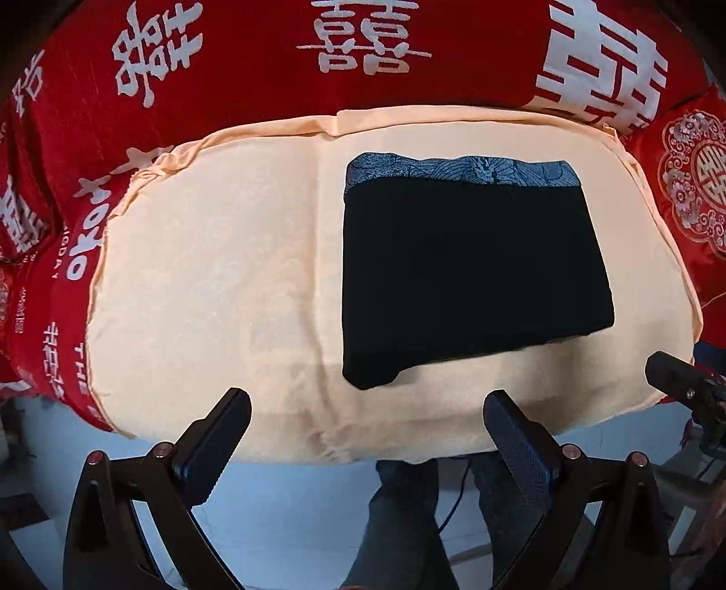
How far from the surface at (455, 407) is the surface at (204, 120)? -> 54.8 cm
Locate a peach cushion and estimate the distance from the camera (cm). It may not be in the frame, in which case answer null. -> (218, 282), 31.1 cm
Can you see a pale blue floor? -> Yes
